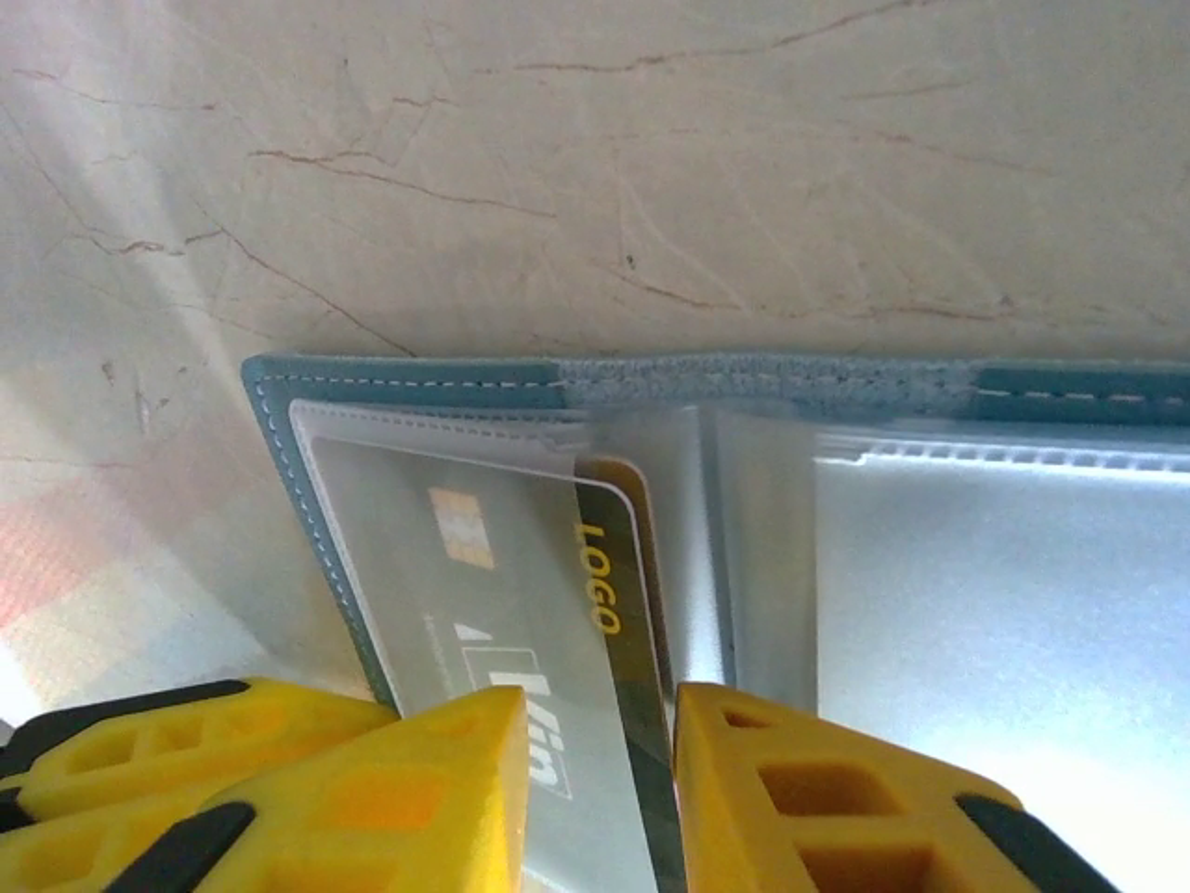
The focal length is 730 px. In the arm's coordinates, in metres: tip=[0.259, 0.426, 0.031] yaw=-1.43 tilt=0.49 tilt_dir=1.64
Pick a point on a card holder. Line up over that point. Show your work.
Card holder: at (932, 557)
Where the gripper would land: (606, 713)
Gap right in the image ≈ 0.033 m
Gap up in the image ≈ 0.032 m
Image right, in the arm's axes = (cos(yaw), sin(yaw)) = (cos(-1.43), sin(-1.43)) = (0.140, -0.990)
Image up, in the arm's axes = (-sin(yaw), cos(yaw)) = (0.990, 0.140)
Move = gap right × image right + gap up × image up = 0.033 × (0.140, -0.990) + 0.032 × (0.990, 0.140) = (0.036, -0.028) m
New position = tip + move = (0.259, 0.426) + (0.036, -0.028) = (0.295, 0.398) m
Length of the move = √(0.036² + (-0.028)²) = 0.046 m
Already lined up (within 0.02 m)? 0.046 ≥ 0.02, so no
